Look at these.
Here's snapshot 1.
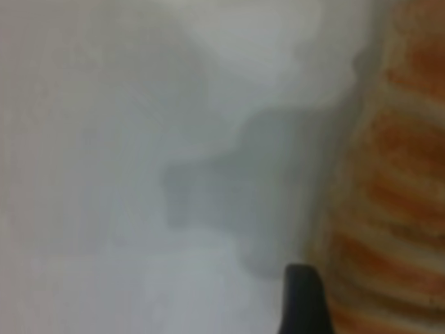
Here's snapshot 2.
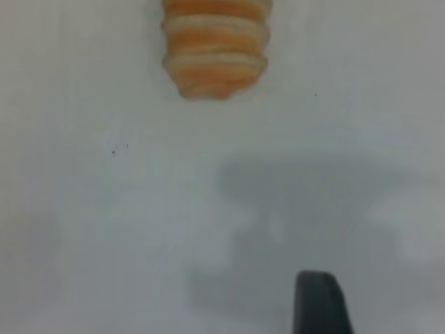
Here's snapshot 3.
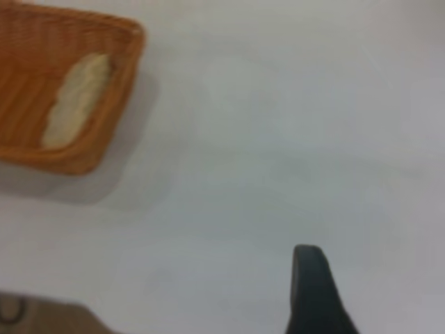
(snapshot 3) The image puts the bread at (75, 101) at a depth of forty-seven centimetres.
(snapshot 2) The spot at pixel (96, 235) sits thirty-seven centimetres from the camera.
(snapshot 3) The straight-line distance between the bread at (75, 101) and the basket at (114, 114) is five centimetres.
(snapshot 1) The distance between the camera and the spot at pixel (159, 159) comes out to fourteen centimetres.
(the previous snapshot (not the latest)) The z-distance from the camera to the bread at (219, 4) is thirty-four centimetres.
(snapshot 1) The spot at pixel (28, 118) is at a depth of fourteen centimetres.
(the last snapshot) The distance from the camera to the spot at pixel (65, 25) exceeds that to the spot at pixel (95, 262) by eight centimetres.
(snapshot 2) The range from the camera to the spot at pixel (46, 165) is thirty-seven centimetres.
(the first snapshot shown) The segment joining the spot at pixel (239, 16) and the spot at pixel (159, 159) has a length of five centimetres.
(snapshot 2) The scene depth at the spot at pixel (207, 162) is thirty-eight centimetres.
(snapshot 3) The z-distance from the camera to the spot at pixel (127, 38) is fifty centimetres.
